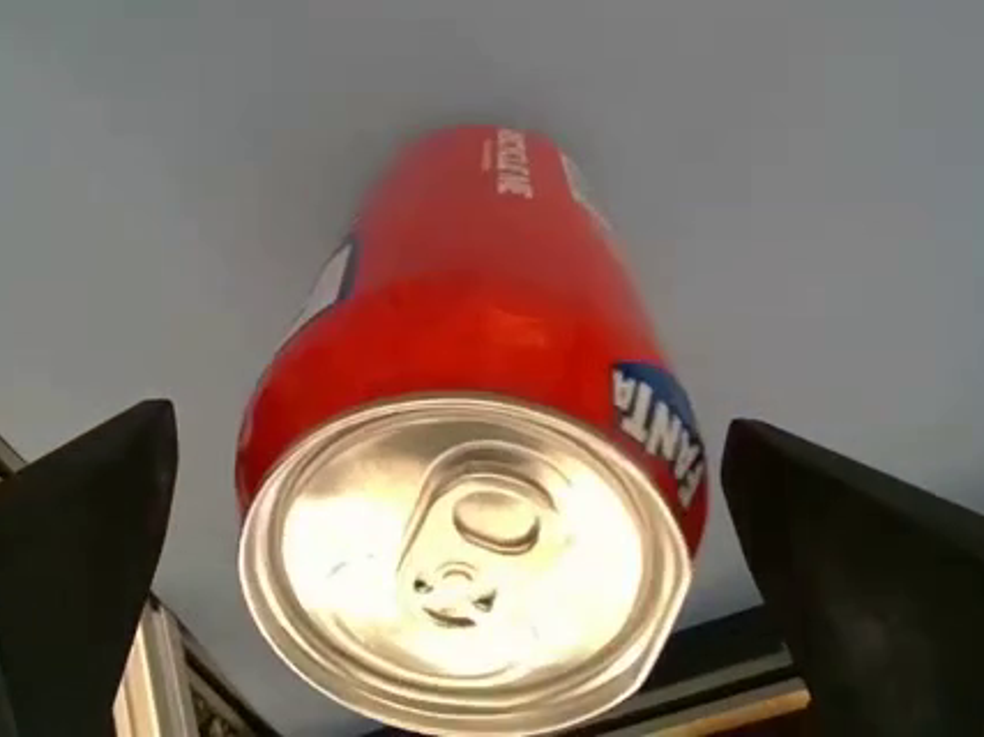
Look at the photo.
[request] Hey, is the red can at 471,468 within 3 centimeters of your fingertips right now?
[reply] yes
